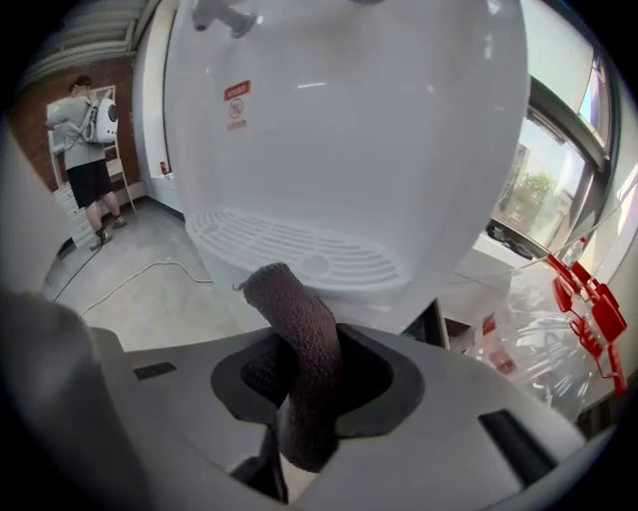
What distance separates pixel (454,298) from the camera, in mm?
395

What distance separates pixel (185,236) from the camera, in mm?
914

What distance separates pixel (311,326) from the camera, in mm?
77

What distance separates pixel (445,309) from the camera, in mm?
426

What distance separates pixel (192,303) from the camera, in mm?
526

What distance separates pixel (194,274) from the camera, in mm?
651

